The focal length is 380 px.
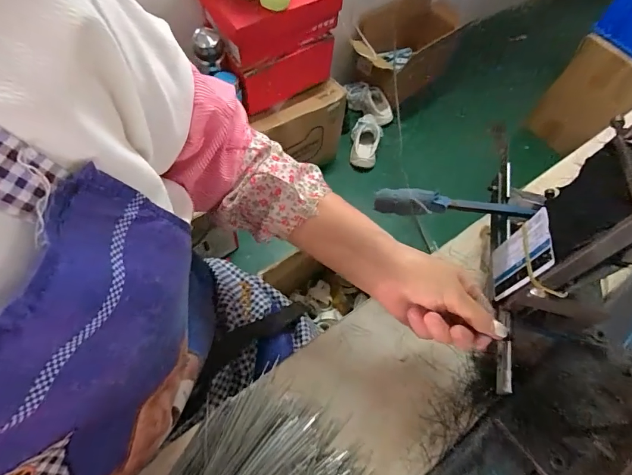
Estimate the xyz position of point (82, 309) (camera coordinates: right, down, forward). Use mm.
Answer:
(-111, 34, 181)

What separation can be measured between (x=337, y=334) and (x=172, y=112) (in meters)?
0.274

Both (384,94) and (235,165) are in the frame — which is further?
(384,94)

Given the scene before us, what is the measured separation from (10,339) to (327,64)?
3.568 ft

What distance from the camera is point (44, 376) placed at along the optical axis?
0.180 meters

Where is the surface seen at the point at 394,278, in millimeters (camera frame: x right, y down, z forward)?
(69, 36, 337)

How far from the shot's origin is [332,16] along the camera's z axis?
1011 millimetres

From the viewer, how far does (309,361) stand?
1.315ft

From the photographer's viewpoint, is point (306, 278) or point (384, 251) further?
point (306, 278)

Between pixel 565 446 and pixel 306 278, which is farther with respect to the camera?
pixel 306 278

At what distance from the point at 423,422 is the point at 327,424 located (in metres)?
0.096

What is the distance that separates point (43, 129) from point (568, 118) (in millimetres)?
1577

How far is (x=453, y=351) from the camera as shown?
41.5 cm

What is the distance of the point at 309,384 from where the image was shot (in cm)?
38.5

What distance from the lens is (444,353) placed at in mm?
413

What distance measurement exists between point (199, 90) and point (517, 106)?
1475mm

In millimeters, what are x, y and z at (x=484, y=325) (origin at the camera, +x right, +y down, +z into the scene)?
(148, 77, 334)

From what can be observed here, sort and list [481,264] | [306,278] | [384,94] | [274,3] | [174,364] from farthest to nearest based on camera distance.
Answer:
[384,94] → [306,278] → [274,3] → [481,264] → [174,364]

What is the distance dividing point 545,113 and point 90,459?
5.276 feet

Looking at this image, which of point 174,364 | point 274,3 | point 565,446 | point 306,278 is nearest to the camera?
point 174,364

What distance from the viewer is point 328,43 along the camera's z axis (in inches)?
41.00

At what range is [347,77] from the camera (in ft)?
4.801

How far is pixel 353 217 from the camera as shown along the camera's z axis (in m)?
0.352
